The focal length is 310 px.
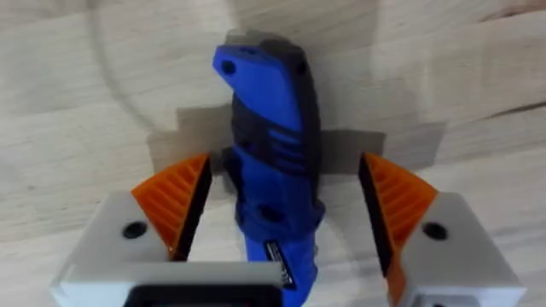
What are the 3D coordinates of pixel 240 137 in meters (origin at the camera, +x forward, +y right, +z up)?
(0.161, -0.019, 0.006)

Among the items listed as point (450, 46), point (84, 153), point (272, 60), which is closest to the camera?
point (272, 60)

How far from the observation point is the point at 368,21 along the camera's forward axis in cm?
16.3

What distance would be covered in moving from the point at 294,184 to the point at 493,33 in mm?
135

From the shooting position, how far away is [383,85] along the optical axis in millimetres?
181

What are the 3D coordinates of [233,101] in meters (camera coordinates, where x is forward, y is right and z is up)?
(0.158, -0.022, 0.024)

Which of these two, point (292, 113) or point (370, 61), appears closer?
point (292, 113)

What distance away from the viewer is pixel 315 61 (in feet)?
0.565

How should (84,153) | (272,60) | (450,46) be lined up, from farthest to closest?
(84,153)
(450,46)
(272,60)

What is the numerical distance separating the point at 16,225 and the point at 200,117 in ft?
0.539

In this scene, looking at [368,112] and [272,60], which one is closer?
[272,60]

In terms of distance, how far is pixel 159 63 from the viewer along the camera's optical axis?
6.63 inches

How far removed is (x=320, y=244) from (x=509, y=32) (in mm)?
186

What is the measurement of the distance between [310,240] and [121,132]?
5.29 inches

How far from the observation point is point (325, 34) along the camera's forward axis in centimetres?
16.5

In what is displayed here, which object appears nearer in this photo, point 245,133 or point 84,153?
point 245,133

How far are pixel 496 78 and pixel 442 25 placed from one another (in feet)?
0.166

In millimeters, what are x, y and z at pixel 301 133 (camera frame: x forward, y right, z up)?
(155, 12, 8)

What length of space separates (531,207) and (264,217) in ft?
0.696

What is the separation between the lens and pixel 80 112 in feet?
0.593

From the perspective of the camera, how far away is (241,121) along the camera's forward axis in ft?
0.510

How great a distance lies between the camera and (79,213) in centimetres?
22.1

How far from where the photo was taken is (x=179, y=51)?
0.166 metres
